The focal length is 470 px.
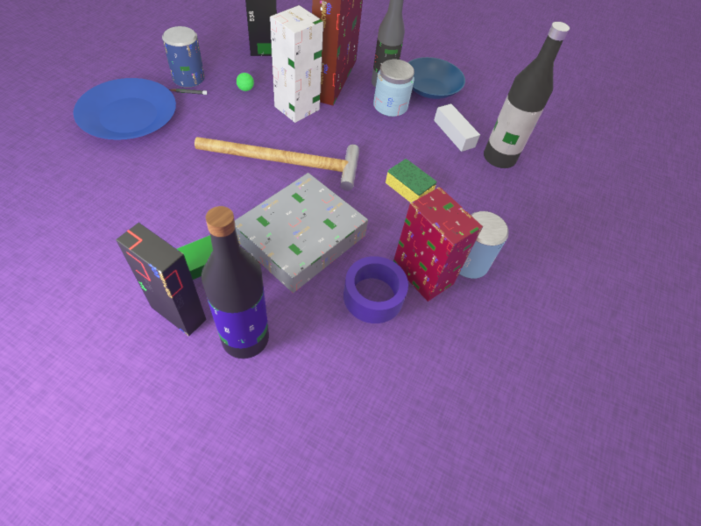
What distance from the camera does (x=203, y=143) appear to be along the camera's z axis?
971 mm

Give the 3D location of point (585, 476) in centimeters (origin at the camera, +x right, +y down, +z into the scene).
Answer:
(34.2, 31.1, 68.6)

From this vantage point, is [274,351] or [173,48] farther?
[173,48]

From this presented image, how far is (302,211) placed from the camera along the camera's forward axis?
2.811 ft

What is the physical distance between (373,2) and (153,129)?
0.809m

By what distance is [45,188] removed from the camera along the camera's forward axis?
0.897 meters

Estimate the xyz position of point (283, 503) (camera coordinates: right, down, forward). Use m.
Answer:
(-0.090, 0.322, 0.631)

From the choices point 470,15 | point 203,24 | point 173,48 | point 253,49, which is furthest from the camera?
point 470,15

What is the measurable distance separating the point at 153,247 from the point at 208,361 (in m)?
0.210

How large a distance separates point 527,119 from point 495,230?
0.949 feet

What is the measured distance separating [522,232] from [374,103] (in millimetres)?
459

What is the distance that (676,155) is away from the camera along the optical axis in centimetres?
112.4

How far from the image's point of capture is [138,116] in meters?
1.027

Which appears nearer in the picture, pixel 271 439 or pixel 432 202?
pixel 271 439

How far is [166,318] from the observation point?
760 millimetres

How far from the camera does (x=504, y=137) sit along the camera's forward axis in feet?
3.224

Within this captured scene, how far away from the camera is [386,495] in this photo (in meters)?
0.648
